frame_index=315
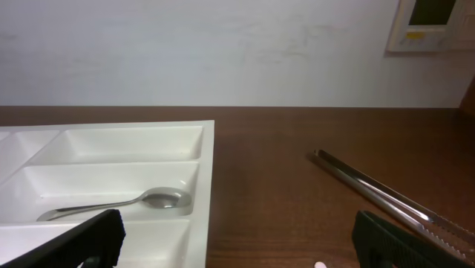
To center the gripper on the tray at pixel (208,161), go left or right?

left

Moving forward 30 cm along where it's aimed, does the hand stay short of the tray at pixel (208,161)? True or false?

false

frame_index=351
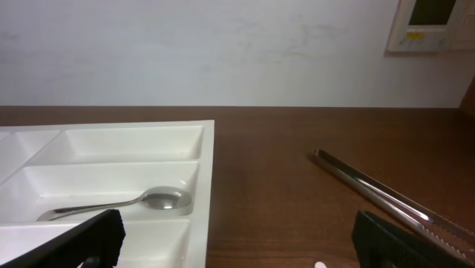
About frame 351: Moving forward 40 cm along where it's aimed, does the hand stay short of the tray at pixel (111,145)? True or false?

false

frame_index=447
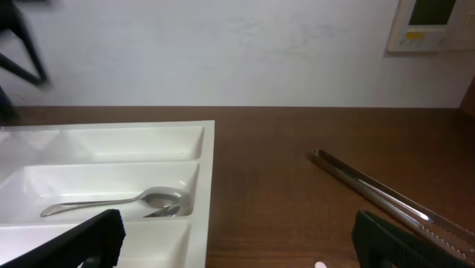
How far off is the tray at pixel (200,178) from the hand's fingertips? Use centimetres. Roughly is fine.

21 cm

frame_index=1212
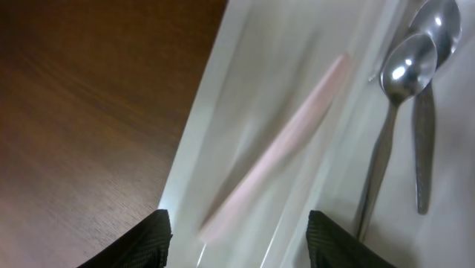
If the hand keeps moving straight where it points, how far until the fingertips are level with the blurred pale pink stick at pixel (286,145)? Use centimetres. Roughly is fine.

10 cm

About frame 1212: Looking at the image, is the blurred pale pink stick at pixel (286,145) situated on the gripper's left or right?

right

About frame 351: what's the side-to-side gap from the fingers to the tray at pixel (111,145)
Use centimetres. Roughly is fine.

22 cm to the left

